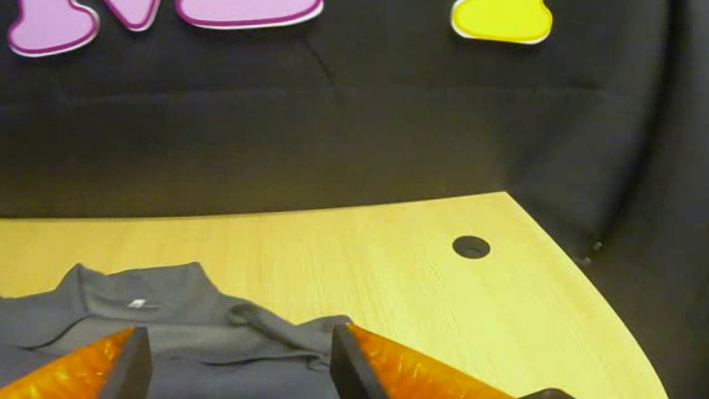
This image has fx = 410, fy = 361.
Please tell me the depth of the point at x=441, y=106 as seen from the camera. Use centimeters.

51.1 centimeters

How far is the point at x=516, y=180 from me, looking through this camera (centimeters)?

66.1 centimeters

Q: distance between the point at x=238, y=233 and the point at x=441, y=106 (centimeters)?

34.3 centimeters

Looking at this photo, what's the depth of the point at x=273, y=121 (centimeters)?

46.8 centimeters

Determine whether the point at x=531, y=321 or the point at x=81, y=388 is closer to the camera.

the point at x=81, y=388

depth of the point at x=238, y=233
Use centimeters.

55.0 centimeters

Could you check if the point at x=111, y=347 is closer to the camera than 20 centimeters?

yes

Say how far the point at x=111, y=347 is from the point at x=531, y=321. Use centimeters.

43.5 centimeters

